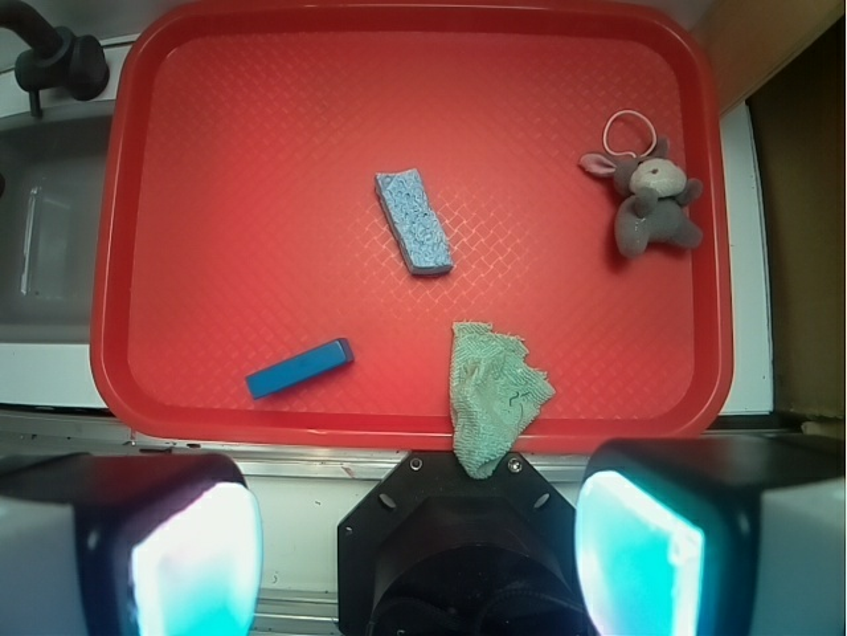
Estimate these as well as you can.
Suppose someone pokes the tray seen at (x=113, y=265) so it slides left in the picture; does it go away from the centre or toward the centre of the frame?
A: away from the centre B: toward the centre
A
Suppose the image is mirrored so that its left and right trade places. Is the tray seen at (x=113, y=265) then on the left or right side?
A: left B: right
B
